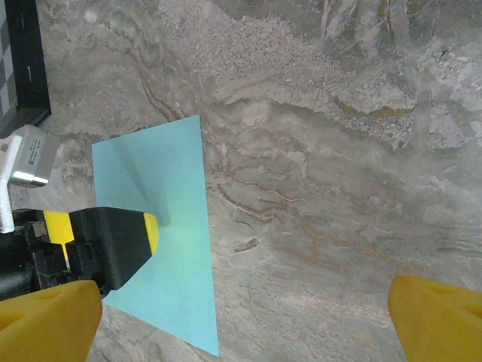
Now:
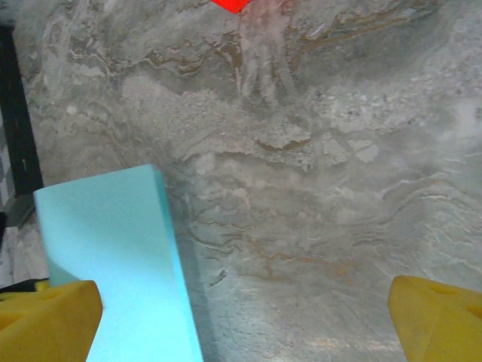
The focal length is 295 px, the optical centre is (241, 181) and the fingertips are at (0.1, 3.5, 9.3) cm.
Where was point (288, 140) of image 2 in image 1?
[380, 105]
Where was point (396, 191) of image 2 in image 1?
out of view
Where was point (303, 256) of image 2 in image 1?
[363, 247]
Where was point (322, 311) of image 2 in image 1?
[372, 311]
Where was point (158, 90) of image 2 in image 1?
[208, 9]
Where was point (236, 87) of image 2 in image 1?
[320, 21]
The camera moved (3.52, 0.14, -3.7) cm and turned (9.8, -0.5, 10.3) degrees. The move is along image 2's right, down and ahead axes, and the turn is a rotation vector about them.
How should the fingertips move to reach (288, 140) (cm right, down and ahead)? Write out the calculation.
Match in image 1: (380, 105)
Lens distortion: small
With the camera's turn undone = (380, 105) rotated by (-9.8, 0.5, -10.3) degrees = (367, 134)
Disparity in x = 367 - 288 = 79 px
Pixels from centre = 367 - 241 = 126 px
Depth = (focal length * move right - pixels from centre * move ahead) / disparity = (295 * 3.52 - 126 * (-3.7)) / 79 = (1038.4 - (-466.2)) / 79 = 1504.6 / 79 = 19.0 cm
Right of the camera = (x - centre x) * depth / focal length = (288 - 241) * 19.0 / 295 = 3.0 cm
Down from the camera = (y - centre y) * depth / focal length = (140 - 181) * 19.0 / 295 = -2.6 cm
Offset = (right, down, depth) - fingertips = (3.0, -2.6, 19.0) - (0.1, 3.5, 9.3) = (2.9, -6.1, 9.7) cm
Between the fingers? no
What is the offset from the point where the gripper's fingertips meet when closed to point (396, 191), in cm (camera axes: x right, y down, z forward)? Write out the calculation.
Match in image 1: out of view, so can't triangulate
Depth: about 15.0 cm
Right of the camera = (x - centre x) * depth / focal length = (396 - 241) * 15.0 / 295 = 7.9 cm
Down from the camera = (y - centre y) * depth / focal length = (191 - 181) * 15.0 / 295 = 0.5 cm
Offset = (right, down, depth) - fingertips = (7.9, 0.5, 15.0) - (0.1, 3.5, 9.3) = (7.8, -3.0, 5.7) cm
Between the fingers? no
